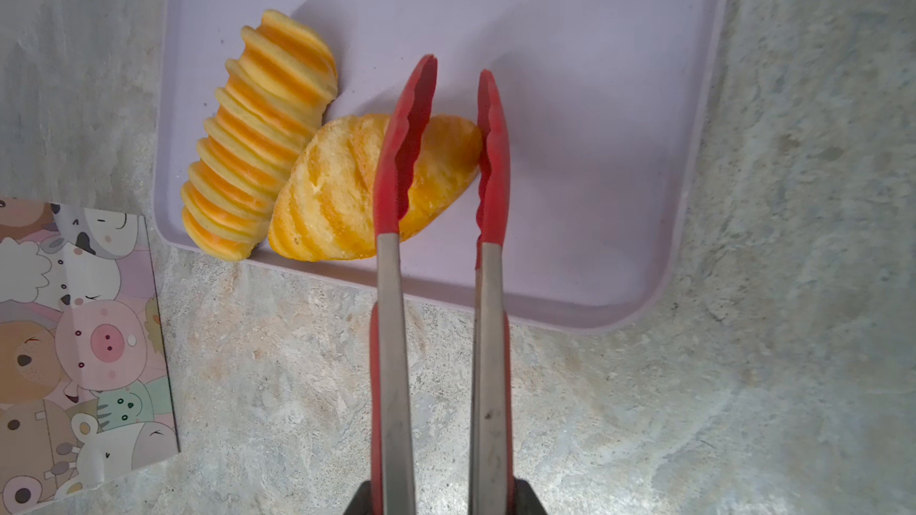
Operator: fingers to the scored loaf at [338, 194] how far
Robot: 13.1 cm.
